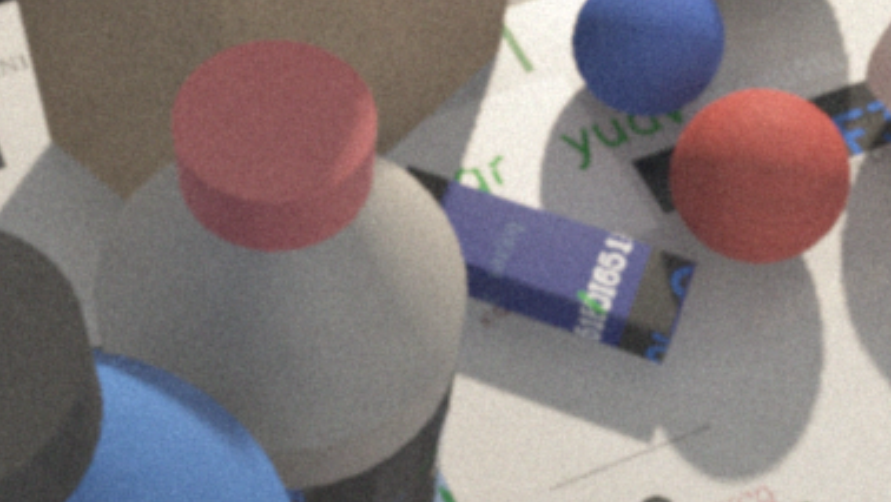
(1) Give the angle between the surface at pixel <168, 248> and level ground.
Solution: About 58°
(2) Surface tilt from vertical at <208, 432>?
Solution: About 29°
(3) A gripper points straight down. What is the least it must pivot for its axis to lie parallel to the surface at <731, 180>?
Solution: About 41°
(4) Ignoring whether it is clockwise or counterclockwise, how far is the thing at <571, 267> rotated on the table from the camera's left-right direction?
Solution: About 20°
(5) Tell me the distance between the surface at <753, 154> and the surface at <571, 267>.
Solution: About 2 inches
